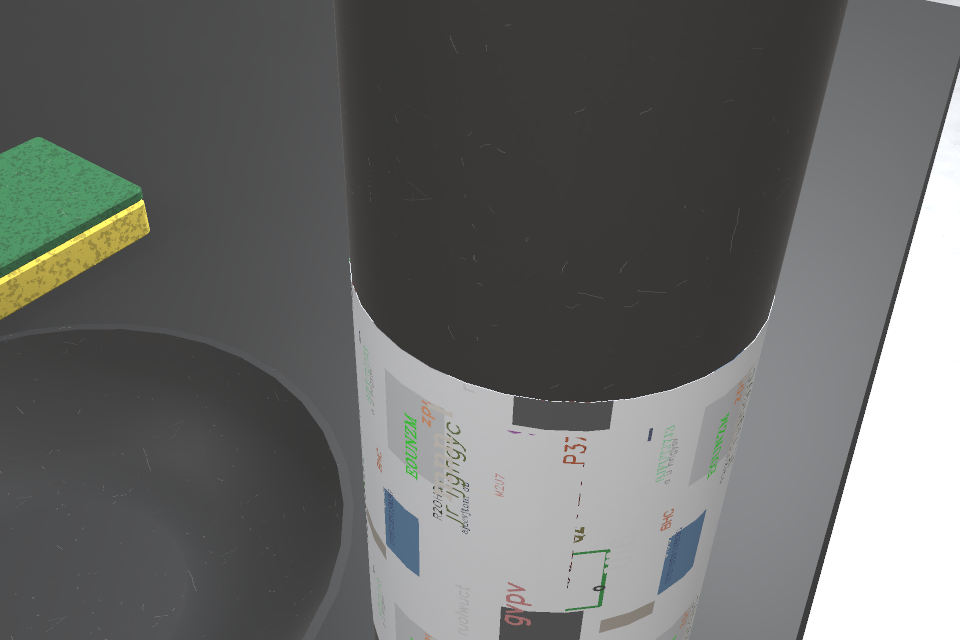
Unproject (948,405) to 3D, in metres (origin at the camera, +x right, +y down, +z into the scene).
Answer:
(0.581, 0.106, 1.350)

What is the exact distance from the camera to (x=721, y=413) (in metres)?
0.213

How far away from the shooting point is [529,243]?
17.3 centimetres

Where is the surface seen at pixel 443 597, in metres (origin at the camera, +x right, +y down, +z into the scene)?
(-0.008, 0.062, 0.242)

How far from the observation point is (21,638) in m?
0.327

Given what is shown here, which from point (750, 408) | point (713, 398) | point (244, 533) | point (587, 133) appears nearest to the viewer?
point (587, 133)

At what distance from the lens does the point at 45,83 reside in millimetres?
603

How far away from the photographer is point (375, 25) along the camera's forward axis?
166mm

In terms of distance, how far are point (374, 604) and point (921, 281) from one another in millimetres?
1428

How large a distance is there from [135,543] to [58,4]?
17.79 inches

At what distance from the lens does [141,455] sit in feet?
1.244

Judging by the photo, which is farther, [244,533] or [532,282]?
[244,533]

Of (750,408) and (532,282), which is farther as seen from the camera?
(750,408)

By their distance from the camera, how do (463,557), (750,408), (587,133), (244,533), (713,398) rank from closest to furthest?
(587,133) → (713,398) → (463,557) → (244,533) → (750,408)

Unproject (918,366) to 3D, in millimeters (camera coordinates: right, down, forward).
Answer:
(566, 60, 1405)

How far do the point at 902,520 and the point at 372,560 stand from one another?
3.512ft

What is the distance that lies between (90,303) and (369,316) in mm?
283

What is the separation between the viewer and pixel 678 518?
0.226 m

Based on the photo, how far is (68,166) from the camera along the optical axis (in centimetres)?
49.1

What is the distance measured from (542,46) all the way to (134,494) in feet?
0.890

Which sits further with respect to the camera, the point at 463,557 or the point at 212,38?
the point at 212,38

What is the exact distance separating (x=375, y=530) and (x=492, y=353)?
83 millimetres

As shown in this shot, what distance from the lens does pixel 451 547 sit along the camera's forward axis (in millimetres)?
229
